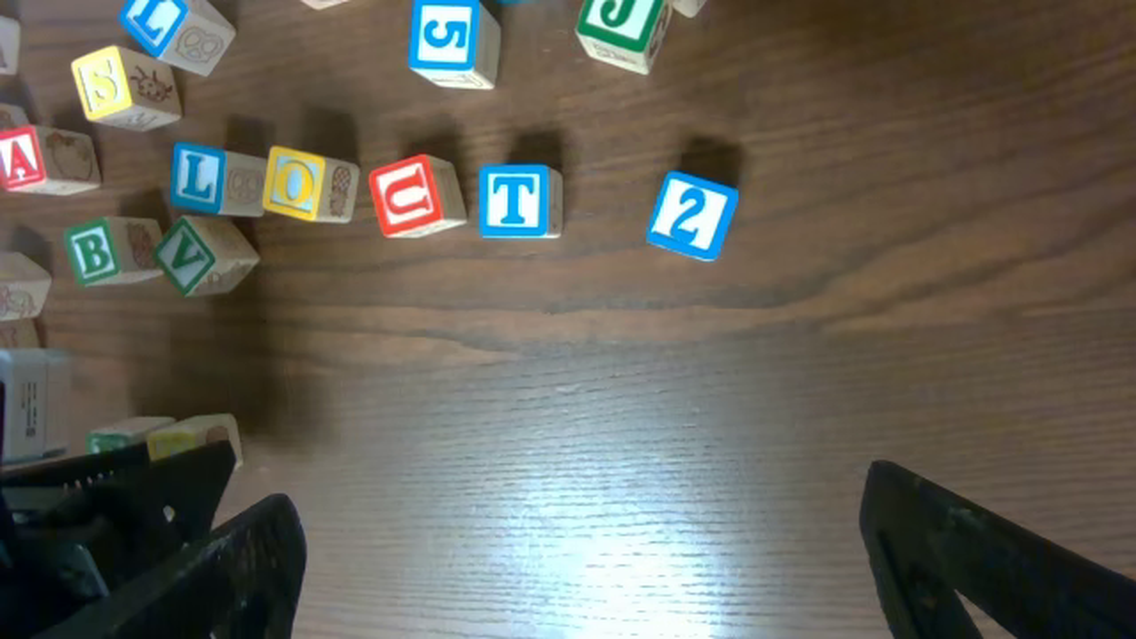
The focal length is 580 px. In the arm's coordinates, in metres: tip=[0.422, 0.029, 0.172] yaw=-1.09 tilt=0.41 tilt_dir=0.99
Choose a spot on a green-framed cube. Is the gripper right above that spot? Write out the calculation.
Green-framed cube: at (609, 36)
Spot straight below the gripper: (644, 364)
Offset right in the picture ≈ -0.012 m
Offset up in the picture ≈ 0.137 m
Picture right, in the arm's axes = (cos(yaw), sin(yaw)) = (cos(-1.09), sin(-1.09)) = (0.462, -0.887)
Picture up, in the arm's axes = (-sin(yaw), cos(yaw)) = (0.887, 0.462)
Move = offset right * picture right + offset up * picture up = -0.012 * (0.462, -0.887) + 0.137 * (0.887, 0.462) = (0.116, 0.074) m
Goal = tip + move = (0.422, 0.029) + (0.116, 0.074) = (0.538, 0.103) m
Distance to move = sqrt(0.116^2 + 0.074^2) = 0.138 m
Lined up (within 0.02 m)? 0.138 >= 0.02, so no
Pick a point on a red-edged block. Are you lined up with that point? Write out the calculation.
Red-edged block: at (416, 189)
Spot straight below the gripper: (644, 364)
Offset right in the picture ≈ -0.097 m
Offset up in the picture ≈ 0.079 m
Picture right, in the arm's axes = (cos(yaw), sin(yaw)) = (cos(-1.09), sin(-1.09)) = (0.462, -0.887)
Picture up, in the arm's axes = (-sin(yaw), cos(yaw)) = (0.887, 0.462)
Move = offset right * picture right + offset up * picture up = -0.097 * (0.462, -0.887) + 0.079 * (0.887, 0.462) = (0.025, 0.123) m
Goal = tip + move = (0.422, 0.029) + (0.025, 0.123) = (0.447, 0.152) m
Distance to move = sqrt(0.025^2 + 0.123^2) = 0.126 m
Lined up (within 0.02 m)? 0.126 >= 0.02, so no
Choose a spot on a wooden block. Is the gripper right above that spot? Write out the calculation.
Wooden block: at (128, 89)
Spot straight below the gripper: (644, 364)
Offset right in the picture ≈ -0.249 m
Offset up in the picture ≈ 0.131 m
Picture right, in the arm's axes = (cos(yaw), sin(yaw)) = (cos(-1.09), sin(-1.09)) = (0.462, -0.887)
Picture up, in the arm's axes = (-sin(yaw), cos(yaw)) = (0.887, 0.462)
Move = offset right * picture right + offset up * picture up = -0.249 * (0.462, -0.887) + 0.131 * (0.887, 0.462) = (0.001, 0.281) m
Goal = tip + move = (0.422, 0.029) + (0.001, 0.281) = (0.423, 0.310) m
Distance to move = sqrt(0.001^2 + 0.281^2) = 0.281 m
Lined up (within 0.02 m)? 0.281 >= 0.02, so no
